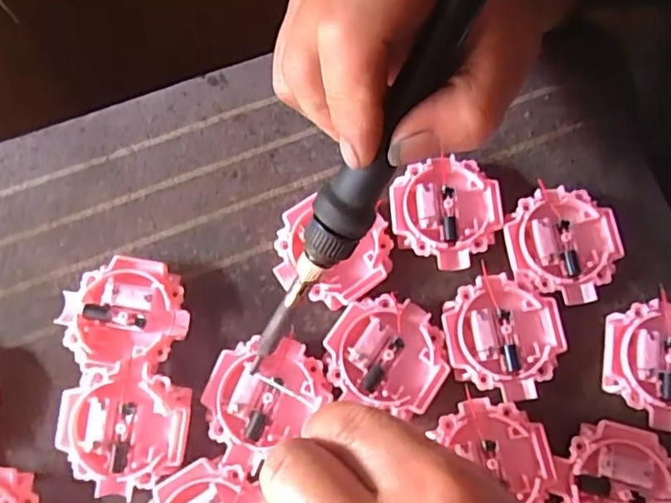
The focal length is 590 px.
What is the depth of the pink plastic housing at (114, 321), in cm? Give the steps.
Edge pixels: (55, 322), (190, 321)
Real span ≈ 6.1 cm
Apparent span = √((190 - 55)² + (322 - 321)²) = 135 px
Depth = focal length × real span / apparent span = 590 × 6.1 / 135 = 26.7 cm
